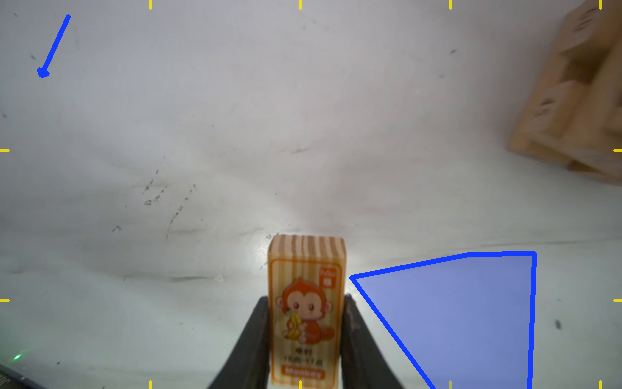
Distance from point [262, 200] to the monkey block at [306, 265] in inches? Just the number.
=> 3.2
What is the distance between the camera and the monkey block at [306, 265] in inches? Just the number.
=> 3.1
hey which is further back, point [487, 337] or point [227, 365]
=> point [487, 337]
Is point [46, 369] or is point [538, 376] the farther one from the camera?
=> point [46, 369]
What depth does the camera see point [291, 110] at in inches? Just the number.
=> 5.6
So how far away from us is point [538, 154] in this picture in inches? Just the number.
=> 4.8
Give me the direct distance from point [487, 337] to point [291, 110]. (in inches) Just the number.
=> 7.8
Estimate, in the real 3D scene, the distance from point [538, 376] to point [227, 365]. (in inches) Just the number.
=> 8.7
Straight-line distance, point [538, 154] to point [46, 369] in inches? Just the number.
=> 16.0
